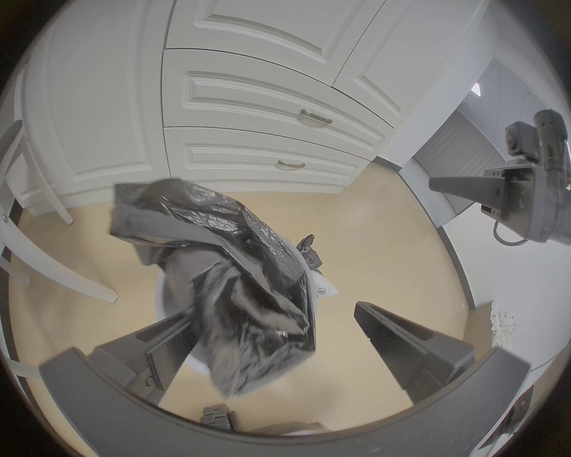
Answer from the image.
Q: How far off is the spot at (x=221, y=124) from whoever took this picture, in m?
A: Maybe 0.330 metres.
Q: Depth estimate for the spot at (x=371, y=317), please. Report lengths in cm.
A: Looks like 7.1 centimetres.
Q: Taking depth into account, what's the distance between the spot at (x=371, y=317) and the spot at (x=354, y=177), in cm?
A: I get 79.4 centimetres.
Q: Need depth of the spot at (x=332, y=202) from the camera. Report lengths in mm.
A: 794 millimetres from the camera.
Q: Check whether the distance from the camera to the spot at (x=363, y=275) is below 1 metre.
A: Yes.
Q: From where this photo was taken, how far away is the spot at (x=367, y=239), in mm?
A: Its depth is about 747 millimetres.
